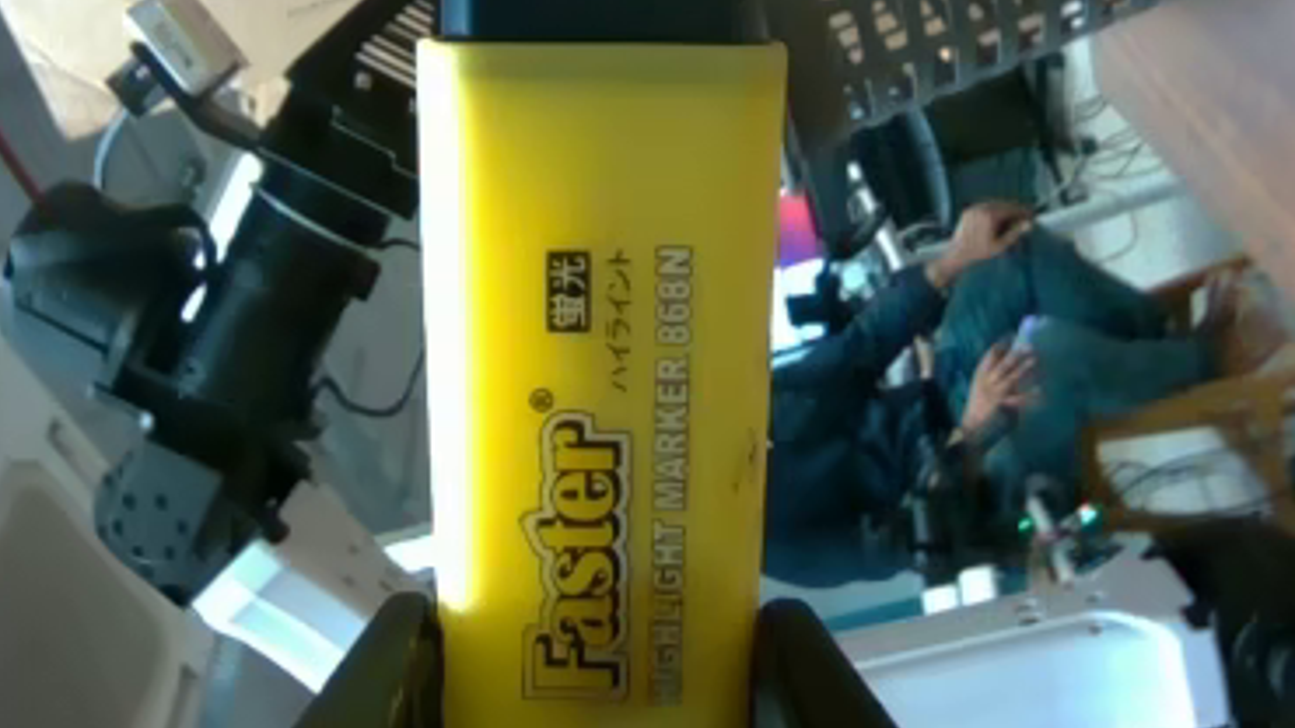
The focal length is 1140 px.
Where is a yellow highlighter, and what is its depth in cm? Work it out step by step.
Pixel: (600, 99)
Opposite edges: (432, 397), (764, 397)
Apparent span = 764 - 432 = 332 px
Actual span ≈ 2.3 cm
Depth = focal length × actual span / apparent span = 1140 × 2.3 / 332 = 7.9 cm
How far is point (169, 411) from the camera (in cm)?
45.3
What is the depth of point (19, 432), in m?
2.25
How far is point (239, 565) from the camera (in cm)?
46.4
